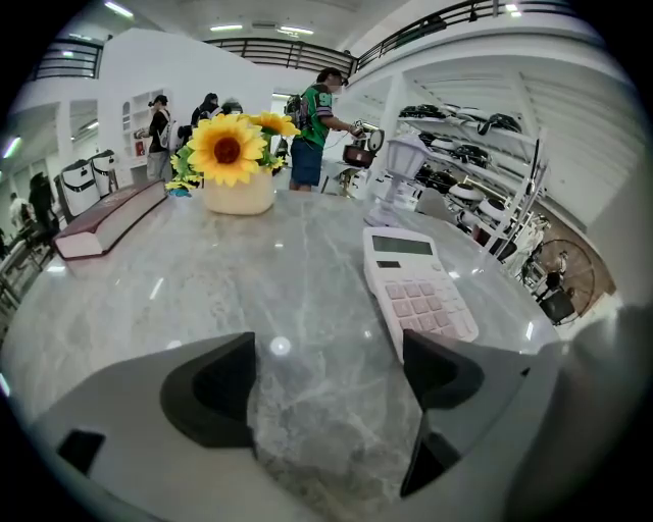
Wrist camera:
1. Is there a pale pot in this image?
yes
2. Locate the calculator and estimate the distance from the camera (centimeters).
(415, 291), 14.1 cm
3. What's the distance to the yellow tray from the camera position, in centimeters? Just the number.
no yellow tray visible
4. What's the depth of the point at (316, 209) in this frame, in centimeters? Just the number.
30.4
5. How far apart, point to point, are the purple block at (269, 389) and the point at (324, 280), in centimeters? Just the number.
not found
